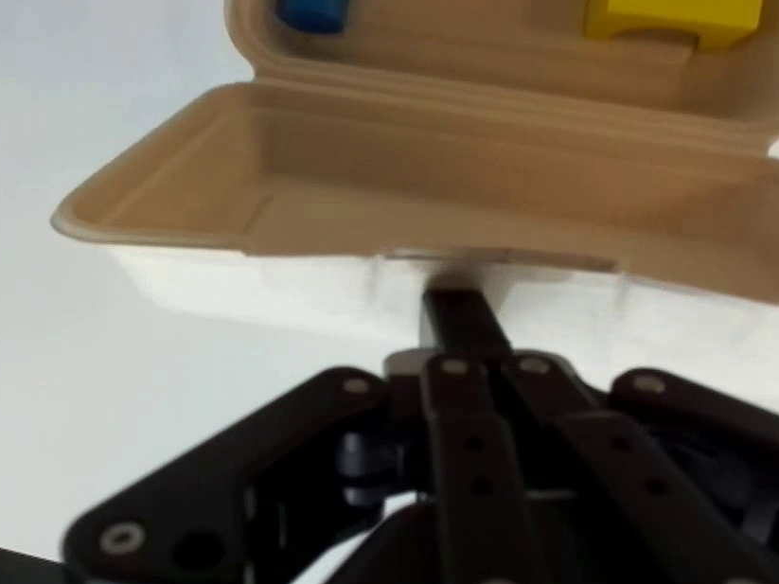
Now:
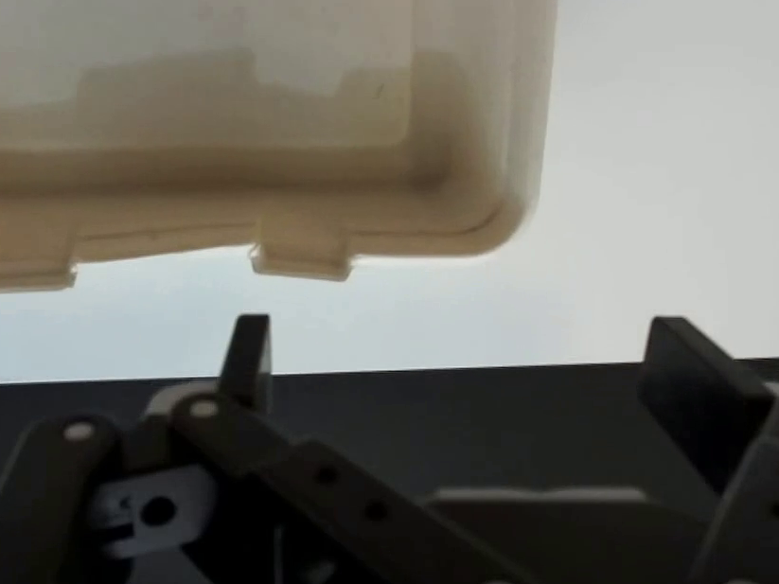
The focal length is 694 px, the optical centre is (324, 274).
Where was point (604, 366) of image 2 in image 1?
out of view
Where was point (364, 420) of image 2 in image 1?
out of view
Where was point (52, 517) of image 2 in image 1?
on the gripper
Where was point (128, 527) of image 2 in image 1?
on the gripper
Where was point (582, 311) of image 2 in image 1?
out of view
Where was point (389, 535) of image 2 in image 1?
on the gripper
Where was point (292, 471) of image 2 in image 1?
on the gripper
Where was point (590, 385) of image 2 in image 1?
out of view
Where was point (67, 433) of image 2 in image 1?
on the gripper
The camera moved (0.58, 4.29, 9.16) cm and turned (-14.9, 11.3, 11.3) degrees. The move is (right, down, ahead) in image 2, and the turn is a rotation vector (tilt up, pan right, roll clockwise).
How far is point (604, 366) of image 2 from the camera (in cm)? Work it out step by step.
In image 1: out of view, so can't triangulate
Depth ≈ 28.1 cm
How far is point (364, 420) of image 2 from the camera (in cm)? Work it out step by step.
In image 1: out of view, so can't triangulate
Depth ≈ 27.6 cm
